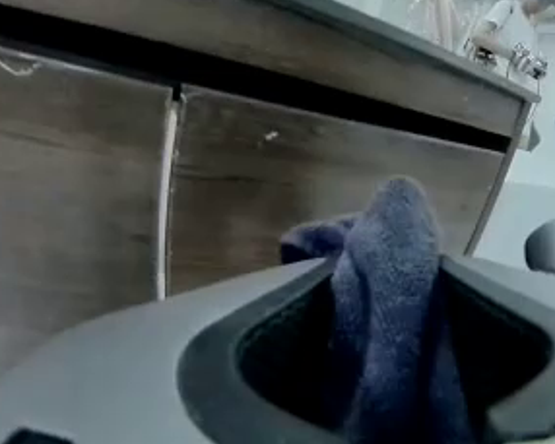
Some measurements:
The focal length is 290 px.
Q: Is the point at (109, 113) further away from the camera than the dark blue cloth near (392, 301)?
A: yes
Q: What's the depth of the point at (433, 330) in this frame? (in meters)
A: 0.100 meters
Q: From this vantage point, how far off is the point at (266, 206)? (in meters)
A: 0.271 meters
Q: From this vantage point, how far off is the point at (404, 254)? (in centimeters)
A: 9.2 centimeters
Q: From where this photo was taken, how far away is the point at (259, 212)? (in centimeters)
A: 27.3 centimeters
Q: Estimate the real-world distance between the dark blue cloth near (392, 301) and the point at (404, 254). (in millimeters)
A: 15 millimeters
